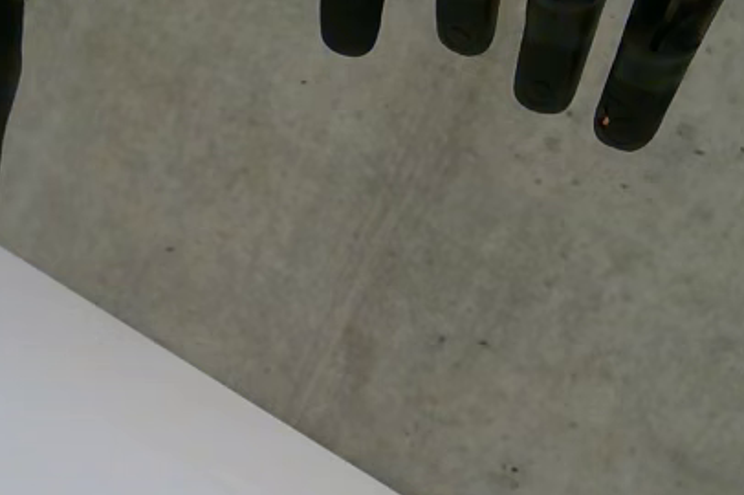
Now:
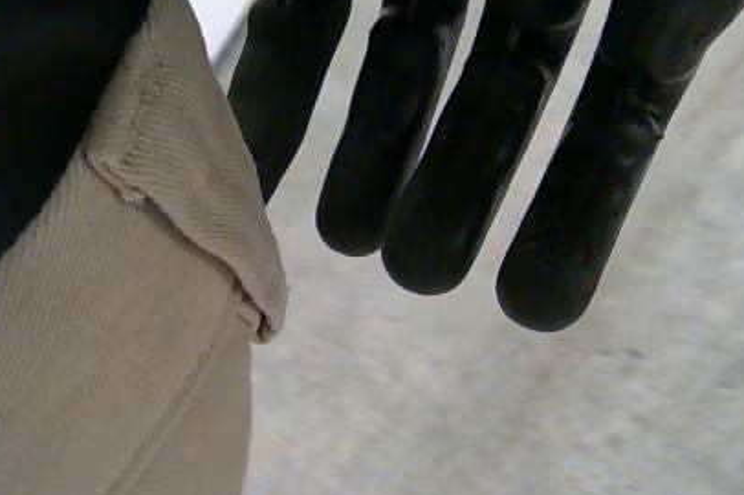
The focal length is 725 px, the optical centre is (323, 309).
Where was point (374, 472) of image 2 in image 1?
[320, 240]
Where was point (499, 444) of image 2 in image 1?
[439, 176]
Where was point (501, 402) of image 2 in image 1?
[433, 135]
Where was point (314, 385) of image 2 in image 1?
[237, 174]
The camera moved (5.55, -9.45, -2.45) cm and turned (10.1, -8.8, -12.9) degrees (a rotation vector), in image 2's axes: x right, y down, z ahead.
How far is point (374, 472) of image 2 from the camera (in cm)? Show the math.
Same point in image 1: (320, 240)
Lens distortion: small
Corrected for the turn = (320, 240) rotated by (-10.1, 8.8, 12.9) degrees = (433, 381)
Disparity in y = 381 − 472 = -91 px
Pixels from centre = 381 − 309 = 72 px
Depth = (focal length × move down − pixels from centre × move ahead) / disparity = (725 × (-9.45) − 72 × (-2.45)) / (-91) = (-6851.25 − (-176.4)) / (-91) = -6674.85 / (-91) = 73.4 cm
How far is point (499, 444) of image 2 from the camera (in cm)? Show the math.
Same point in image 1: (439, 176)
Lens distortion: small
Corrected for the turn = (439, 176) rotated by (-10.1, 8.8, 12.9) degrees = (567, 344)
Disparity in y = 344 − 444 = -100 px
Pixels from centre = 344 − 309 = 35 px
Depth = (focal length × move down − pixels from centre × move ahead) / disparity = (725 × (-9.45) − 35 × (-2.45)) / (-100) = (-6851.25 − (-85.75)) / (-100) = -6765.5 / (-100) = 67.7 cm
